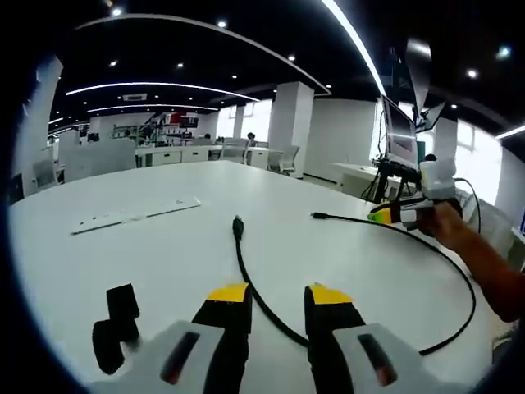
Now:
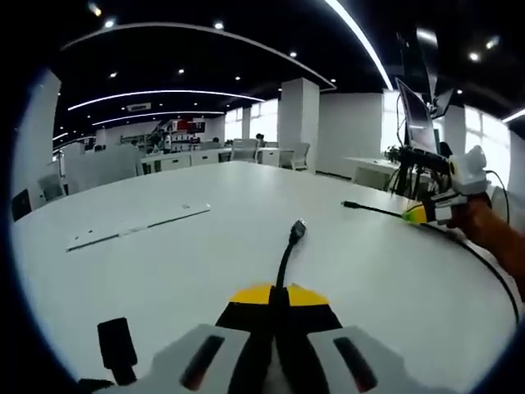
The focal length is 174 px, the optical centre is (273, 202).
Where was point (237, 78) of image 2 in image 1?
[234, 76]
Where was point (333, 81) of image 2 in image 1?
[328, 87]
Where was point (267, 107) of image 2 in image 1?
[261, 107]
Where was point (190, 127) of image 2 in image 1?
[183, 122]
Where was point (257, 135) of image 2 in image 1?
[249, 134]
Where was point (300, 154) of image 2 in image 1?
[289, 156]
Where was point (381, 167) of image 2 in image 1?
[367, 174]
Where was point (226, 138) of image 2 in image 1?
[218, 135]
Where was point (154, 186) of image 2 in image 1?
[150, 180]
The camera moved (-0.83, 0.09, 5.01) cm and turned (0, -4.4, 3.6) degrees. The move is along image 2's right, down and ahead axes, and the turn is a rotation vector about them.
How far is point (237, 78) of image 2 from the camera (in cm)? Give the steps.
In image 1: (234, 76)
Lens distortion: too large to triangulate
Depth by eye ≈ 364.2 cm
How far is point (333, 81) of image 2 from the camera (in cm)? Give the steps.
In image 1: (328, 87)
Lens distortion: too large to triangulate
Depth by eye ≈ 358.5 cm
